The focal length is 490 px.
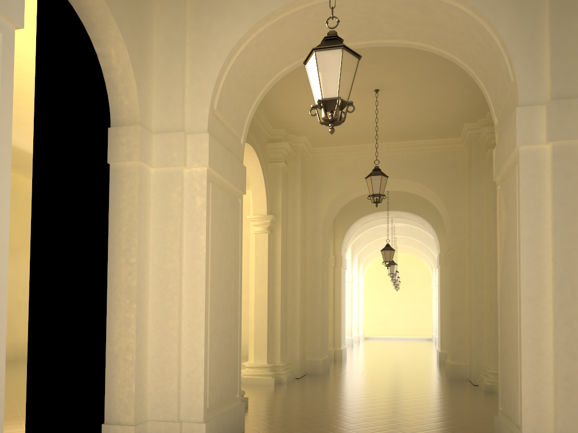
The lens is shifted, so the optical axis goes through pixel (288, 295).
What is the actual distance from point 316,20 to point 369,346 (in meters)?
22.1

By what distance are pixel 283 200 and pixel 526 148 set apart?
8295mm

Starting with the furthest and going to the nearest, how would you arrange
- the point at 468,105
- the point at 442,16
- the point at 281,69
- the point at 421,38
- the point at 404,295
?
the point at 404,295 → the point at 468,105 → the point at 281,69 → the point at 421,38 → the point at 442,16

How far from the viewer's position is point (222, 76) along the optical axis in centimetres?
634

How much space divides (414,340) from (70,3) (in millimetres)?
30821

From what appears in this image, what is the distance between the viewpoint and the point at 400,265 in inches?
1574

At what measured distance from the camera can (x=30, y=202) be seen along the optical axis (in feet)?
60.3

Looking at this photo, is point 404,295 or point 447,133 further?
point 404,295

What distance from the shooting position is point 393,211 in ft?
60.5

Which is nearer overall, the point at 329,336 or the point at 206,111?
the point at 206,111

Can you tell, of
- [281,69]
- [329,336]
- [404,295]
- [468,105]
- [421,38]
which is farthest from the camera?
[404,295]

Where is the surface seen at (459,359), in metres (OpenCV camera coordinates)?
(4.64, 1.74, 13.42)

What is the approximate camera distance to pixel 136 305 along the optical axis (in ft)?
19.2

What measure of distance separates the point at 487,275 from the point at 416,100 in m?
4.55

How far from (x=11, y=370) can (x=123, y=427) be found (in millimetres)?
11021

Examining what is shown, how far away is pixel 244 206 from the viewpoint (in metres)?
19.8

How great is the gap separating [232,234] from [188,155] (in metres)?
1.34

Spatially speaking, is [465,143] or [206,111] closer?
[206,111]

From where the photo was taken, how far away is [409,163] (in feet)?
45.7

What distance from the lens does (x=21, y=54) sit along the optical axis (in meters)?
9.50

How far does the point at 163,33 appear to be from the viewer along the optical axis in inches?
246

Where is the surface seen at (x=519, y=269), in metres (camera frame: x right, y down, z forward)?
(2.49, -0.28, 5.35)

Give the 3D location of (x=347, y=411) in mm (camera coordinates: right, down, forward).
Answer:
(1057, 2102, 8946)
